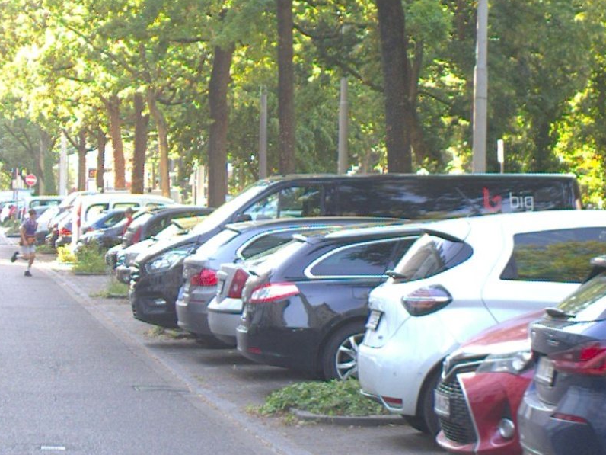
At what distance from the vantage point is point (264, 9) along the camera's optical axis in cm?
5267

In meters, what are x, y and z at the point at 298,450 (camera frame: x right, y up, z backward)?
(-0.03, -1.50, -17.71)

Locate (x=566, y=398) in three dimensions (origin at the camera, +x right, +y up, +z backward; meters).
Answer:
(1.24, -0.80, -12.47)

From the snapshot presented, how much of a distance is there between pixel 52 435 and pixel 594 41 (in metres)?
45.9

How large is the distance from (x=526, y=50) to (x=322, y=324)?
148 feet

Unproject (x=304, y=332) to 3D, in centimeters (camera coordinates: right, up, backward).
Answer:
(1, -87, -2188)

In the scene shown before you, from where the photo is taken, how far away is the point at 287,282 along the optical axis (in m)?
22.1

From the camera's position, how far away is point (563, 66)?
2649 inches

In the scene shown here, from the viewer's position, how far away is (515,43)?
69.2 meters

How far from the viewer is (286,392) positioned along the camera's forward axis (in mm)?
23138

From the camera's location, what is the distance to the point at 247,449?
58.3 feet

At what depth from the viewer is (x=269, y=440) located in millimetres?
18409

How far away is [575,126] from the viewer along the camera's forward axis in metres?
75.2

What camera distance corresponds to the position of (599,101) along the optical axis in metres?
77.3
